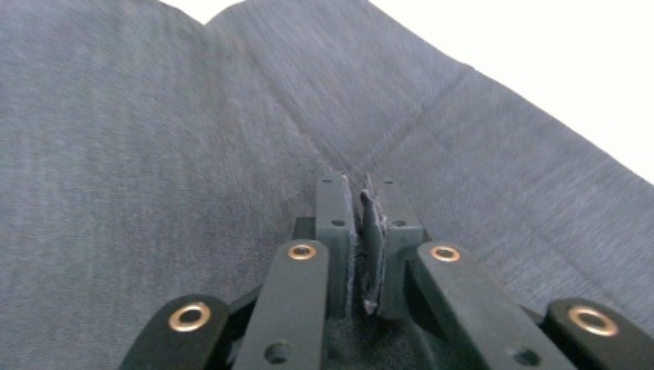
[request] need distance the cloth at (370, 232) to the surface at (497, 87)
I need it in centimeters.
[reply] Approximately 11.7 cm.
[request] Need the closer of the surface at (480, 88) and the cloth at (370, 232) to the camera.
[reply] The cloth at (370, 232) is nearer the lens.
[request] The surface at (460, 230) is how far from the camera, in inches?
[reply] Close to 4.9 in.
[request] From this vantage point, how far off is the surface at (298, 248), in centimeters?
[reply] It's 7.5 cm away.
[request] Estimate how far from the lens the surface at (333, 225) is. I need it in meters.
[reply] Somewhere near 0.082 m.
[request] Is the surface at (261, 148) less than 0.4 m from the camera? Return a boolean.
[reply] True
